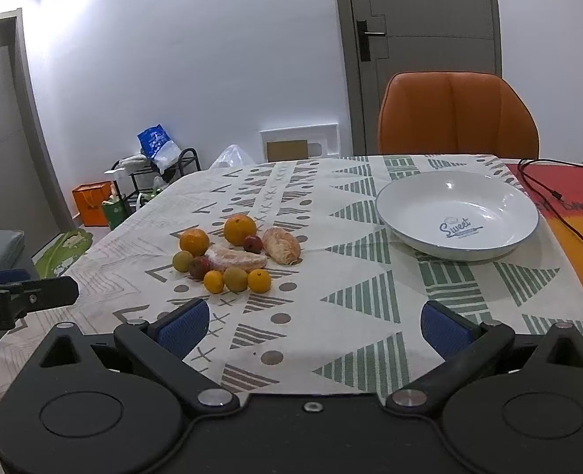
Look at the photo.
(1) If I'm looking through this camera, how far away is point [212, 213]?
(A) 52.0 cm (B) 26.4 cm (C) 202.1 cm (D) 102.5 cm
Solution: A
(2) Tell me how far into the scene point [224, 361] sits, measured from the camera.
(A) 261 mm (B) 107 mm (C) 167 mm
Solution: A
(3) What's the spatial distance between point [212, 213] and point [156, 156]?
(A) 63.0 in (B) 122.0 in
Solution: A
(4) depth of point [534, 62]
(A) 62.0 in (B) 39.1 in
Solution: B
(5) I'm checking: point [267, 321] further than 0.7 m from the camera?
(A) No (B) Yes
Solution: A
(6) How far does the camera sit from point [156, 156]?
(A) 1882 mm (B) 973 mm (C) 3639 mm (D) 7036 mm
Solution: A
